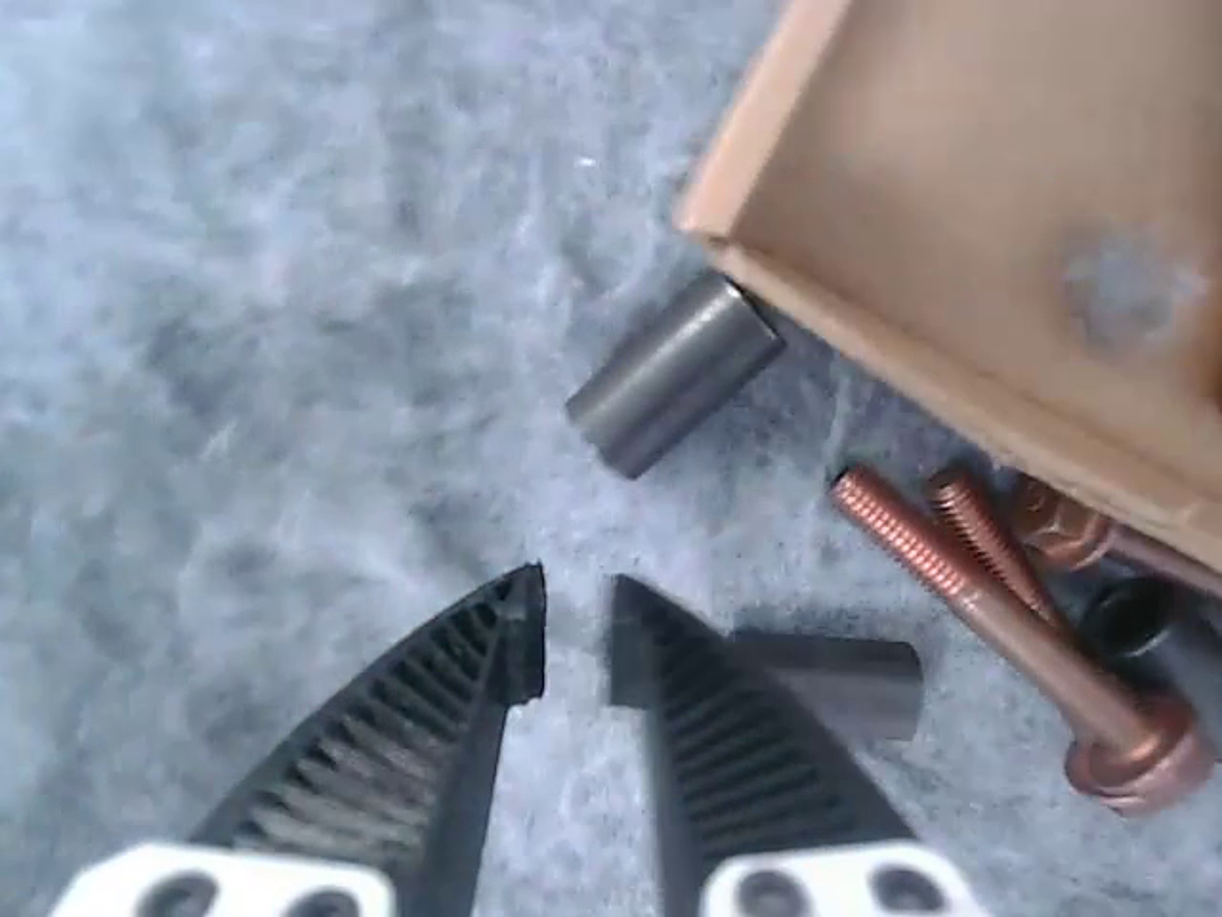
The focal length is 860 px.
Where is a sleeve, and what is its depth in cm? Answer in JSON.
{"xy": [673, 373], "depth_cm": 14.3}
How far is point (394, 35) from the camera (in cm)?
14.3
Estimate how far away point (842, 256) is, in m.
0.144
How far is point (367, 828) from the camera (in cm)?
7.3
